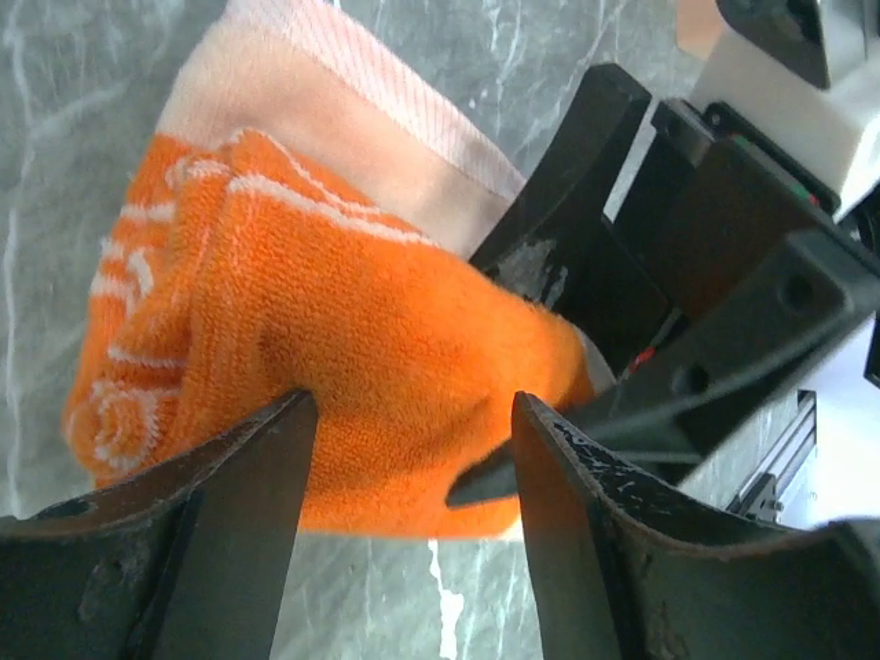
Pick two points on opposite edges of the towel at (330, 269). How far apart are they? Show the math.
True size: about 13.4 cm
Endpoints: (115, 223), (563, 319)
Apparent size = sqrt((563 - 115)^2 + (319 - 223)^2) = 458 px
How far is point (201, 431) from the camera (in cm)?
13.7
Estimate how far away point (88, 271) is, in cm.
16.6
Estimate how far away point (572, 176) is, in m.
0.184
